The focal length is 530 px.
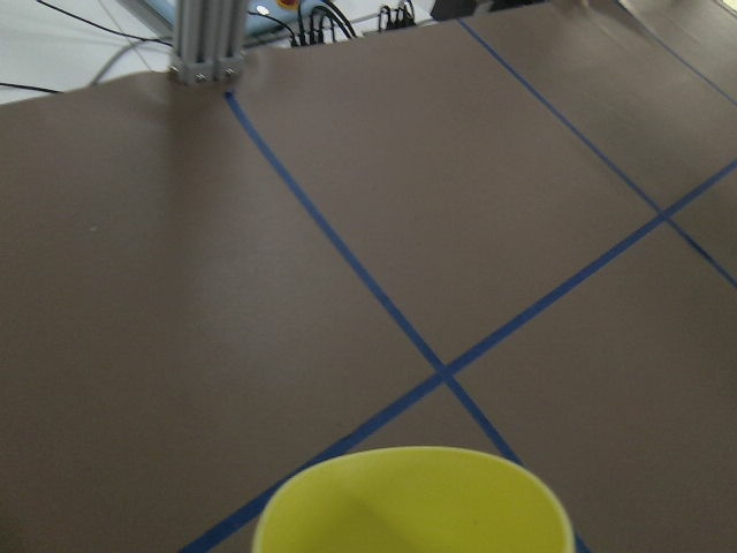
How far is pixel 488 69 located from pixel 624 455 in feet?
1.685

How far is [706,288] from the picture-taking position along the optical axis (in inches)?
23.53

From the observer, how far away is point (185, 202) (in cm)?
45.9

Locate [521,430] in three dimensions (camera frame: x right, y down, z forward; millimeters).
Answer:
(122, 122, 429)

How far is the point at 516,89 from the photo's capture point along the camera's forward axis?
71.4 centimetres

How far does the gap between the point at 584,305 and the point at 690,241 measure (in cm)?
21.8

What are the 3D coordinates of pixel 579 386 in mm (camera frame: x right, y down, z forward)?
(186, 95, 471)

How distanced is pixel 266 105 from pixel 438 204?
0.206 m

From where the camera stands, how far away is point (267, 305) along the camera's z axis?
1.397 ft

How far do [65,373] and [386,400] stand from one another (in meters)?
0.224

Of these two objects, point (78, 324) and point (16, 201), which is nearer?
point (78, 324)

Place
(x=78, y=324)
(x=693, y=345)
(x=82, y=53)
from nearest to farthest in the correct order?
(x=78, y=324) < (x=693, y=345) < (x=82, y=53)

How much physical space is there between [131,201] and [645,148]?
0.651 m

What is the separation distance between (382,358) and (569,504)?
17.8 centimetres

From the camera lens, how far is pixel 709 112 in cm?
84.6

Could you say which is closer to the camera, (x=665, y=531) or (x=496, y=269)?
(x=665, y=531)

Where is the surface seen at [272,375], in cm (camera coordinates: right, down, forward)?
(-7.1, 7.1, 39.5)

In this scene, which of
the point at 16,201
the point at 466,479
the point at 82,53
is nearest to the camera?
the point at 466,479

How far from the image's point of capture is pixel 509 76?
0.727 metres

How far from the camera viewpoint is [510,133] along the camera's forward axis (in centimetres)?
65.4

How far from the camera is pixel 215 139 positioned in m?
0.509

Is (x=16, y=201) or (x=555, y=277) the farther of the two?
(x=555, y=277)

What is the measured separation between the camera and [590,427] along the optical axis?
1.473ft
